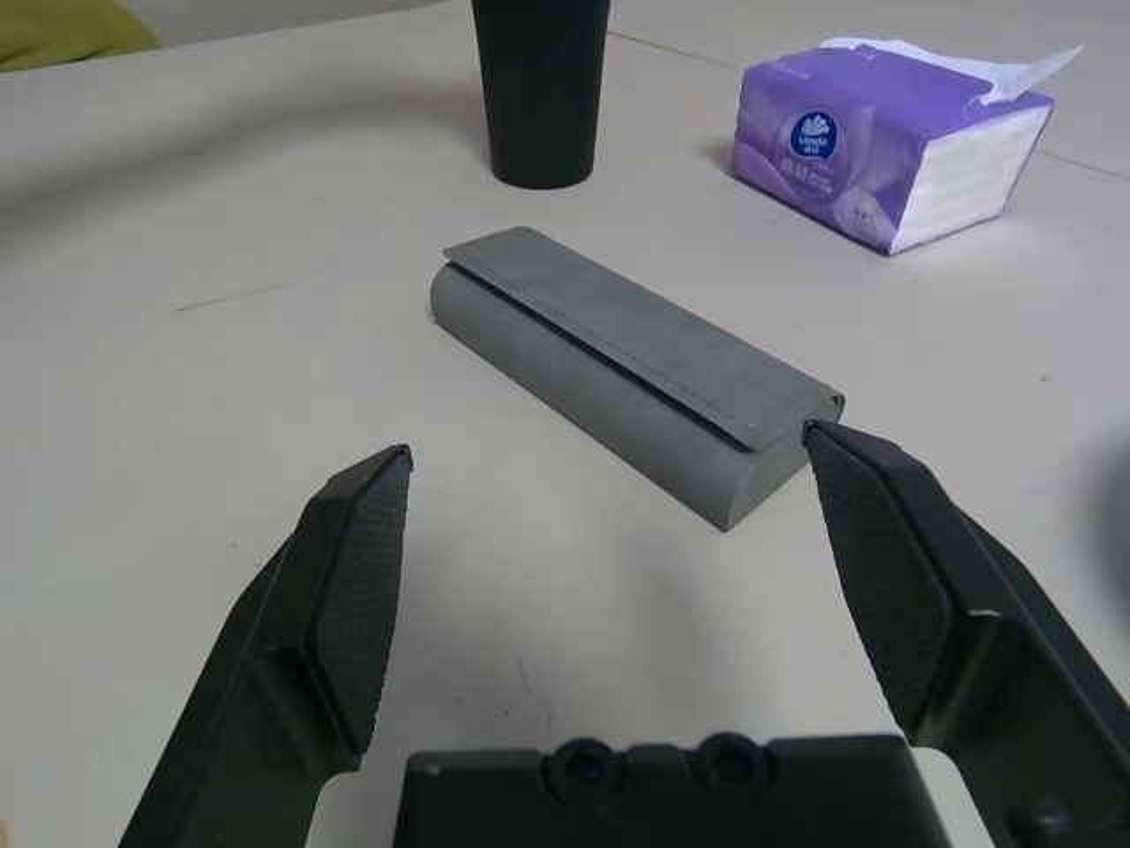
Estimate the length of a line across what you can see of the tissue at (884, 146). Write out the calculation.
Real size ≈ 14.7 cm
Edge pixels: (737, 139), (1030, 154)
Size in pixels = √((1030 - 737)² + (154 - 139)²) = 293 px
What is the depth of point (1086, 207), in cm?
38.5
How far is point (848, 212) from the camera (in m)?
0.35
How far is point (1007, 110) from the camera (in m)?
0.32
